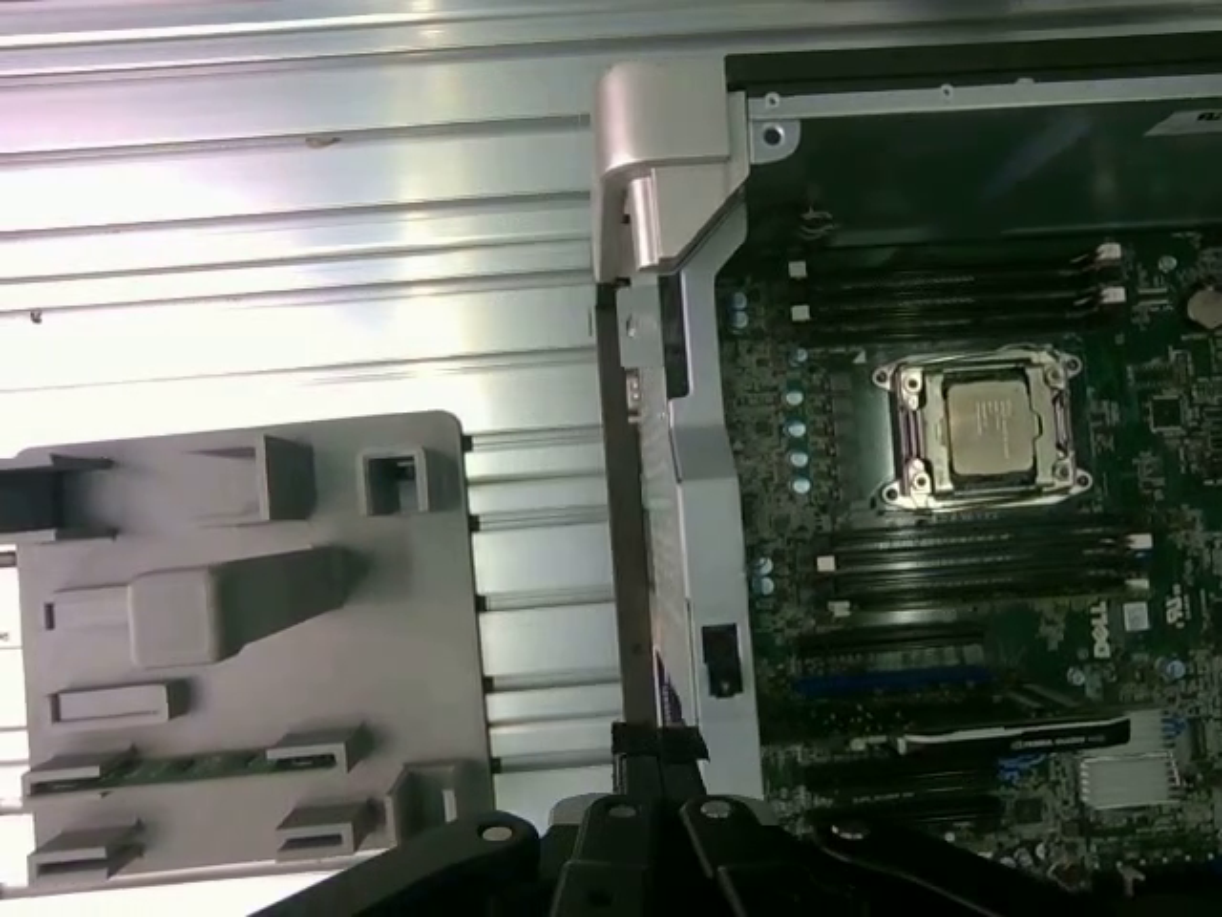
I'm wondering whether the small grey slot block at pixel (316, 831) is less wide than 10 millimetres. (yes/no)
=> No
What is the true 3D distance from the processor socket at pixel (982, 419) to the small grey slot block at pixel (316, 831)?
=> Approximately 359 millimetres
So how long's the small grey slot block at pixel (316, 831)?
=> Approximately 39 millimetres
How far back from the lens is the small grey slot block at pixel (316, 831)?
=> Approximately 336 millimetres
